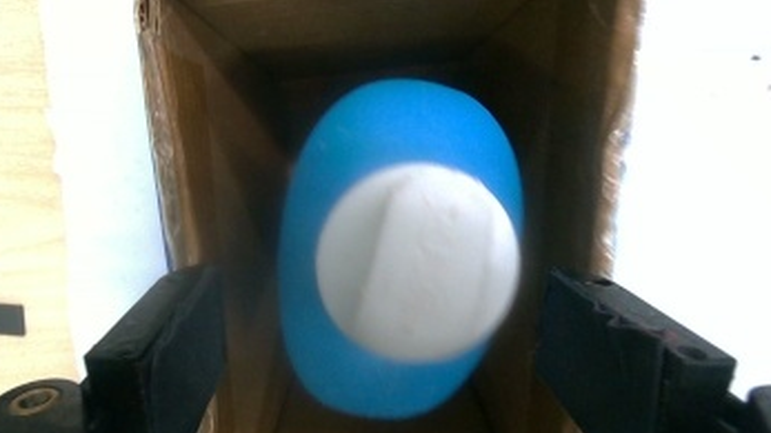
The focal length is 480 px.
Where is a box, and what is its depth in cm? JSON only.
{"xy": [254, 58], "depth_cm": 19.0}
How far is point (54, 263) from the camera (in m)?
0.308
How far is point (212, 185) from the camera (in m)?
0.129
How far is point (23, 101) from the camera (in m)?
0.286
